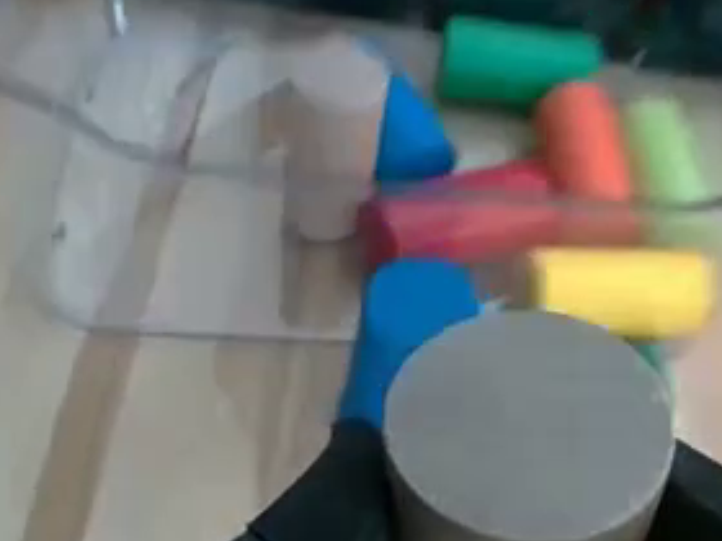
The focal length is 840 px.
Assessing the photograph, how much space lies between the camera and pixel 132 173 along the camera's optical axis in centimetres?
30.8

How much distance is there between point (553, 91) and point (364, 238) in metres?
0.099

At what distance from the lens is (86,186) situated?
303 millimetres

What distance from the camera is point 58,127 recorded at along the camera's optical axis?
317 mm

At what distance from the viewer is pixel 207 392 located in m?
0.257

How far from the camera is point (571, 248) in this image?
27.6cm

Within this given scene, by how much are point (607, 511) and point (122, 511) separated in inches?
7.24

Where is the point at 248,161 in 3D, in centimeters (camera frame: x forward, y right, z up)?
(31.8, -4.1, 4.0)

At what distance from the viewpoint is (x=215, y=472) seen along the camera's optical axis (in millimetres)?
241

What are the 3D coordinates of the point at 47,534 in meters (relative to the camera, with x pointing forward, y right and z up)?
(0.226, -0.083, -0.070)

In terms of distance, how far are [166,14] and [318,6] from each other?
6.4cm

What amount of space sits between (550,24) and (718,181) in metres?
0.098

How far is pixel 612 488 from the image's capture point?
7.8 cm

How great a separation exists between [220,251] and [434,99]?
118mm

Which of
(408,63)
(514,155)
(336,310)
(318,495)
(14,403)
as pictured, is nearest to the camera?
(318,495)

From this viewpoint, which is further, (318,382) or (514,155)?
(514,155)

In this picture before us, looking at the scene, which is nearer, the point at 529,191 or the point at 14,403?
the point at 14,403

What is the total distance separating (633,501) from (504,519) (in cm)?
1.3

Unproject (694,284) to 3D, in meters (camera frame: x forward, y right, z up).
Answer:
(0.266, 0.109, -0.005)

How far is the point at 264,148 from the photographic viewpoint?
32.3 cm

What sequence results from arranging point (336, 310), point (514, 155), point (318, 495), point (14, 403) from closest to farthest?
point (318, 495), point (14, 403), point (336, 310), point (514, 155)

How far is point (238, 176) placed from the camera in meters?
0.313

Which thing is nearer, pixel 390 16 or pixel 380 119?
pixel 380 119
